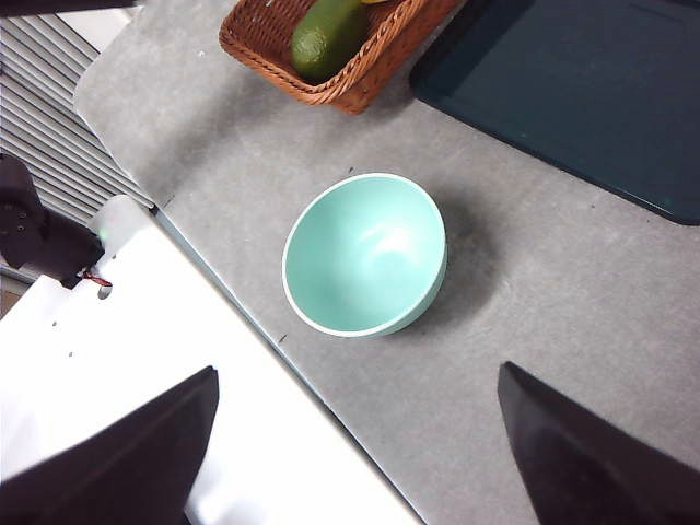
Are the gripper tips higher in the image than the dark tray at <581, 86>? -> No.
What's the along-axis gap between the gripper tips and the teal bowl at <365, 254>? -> Around 26.2 centimetres to go.
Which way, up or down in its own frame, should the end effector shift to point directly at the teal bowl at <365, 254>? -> Go down.
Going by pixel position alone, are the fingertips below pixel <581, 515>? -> No.
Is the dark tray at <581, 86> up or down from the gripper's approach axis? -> The gripper should go up.
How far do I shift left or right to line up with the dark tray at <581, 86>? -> My estimate is 16.5 centimetres to the right.
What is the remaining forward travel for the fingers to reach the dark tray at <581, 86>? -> It's 28.5 centimetres.
